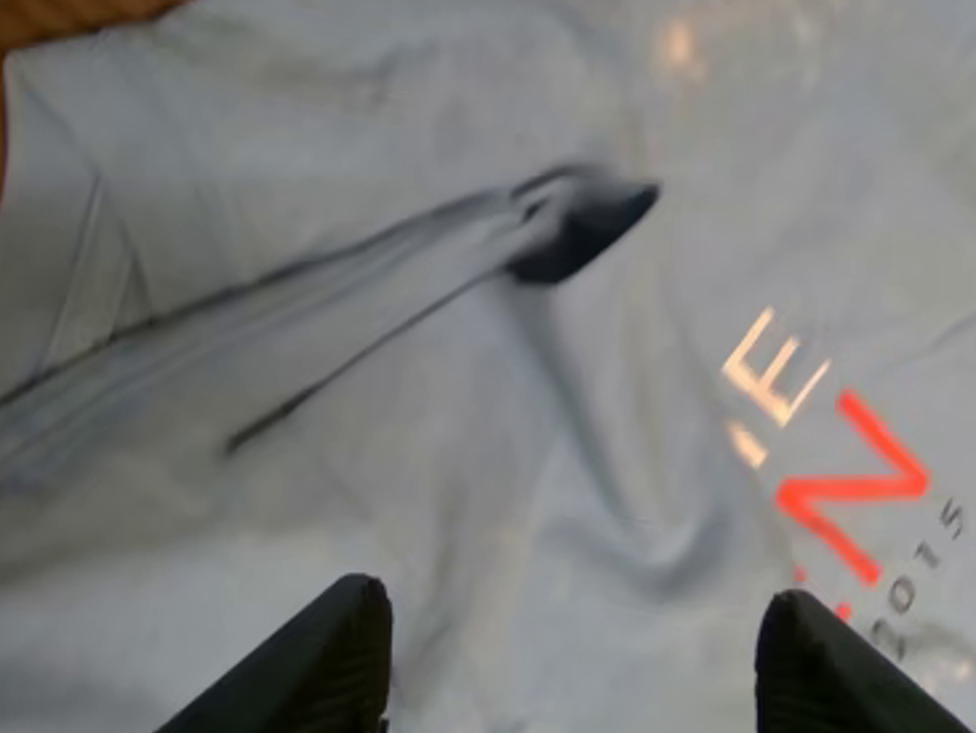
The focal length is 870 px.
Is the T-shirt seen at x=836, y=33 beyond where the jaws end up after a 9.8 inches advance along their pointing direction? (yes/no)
no
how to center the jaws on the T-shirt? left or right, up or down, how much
right by 2.9 inches and up by 1.4 inches
